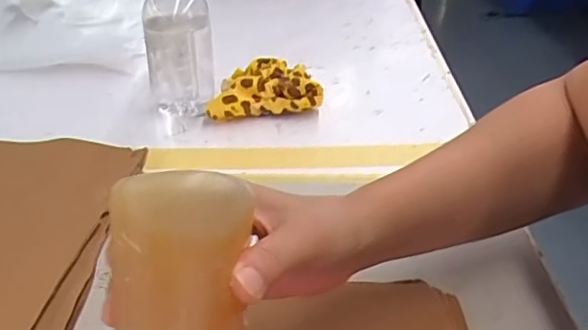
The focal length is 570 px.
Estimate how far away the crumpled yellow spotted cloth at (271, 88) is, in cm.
60.5
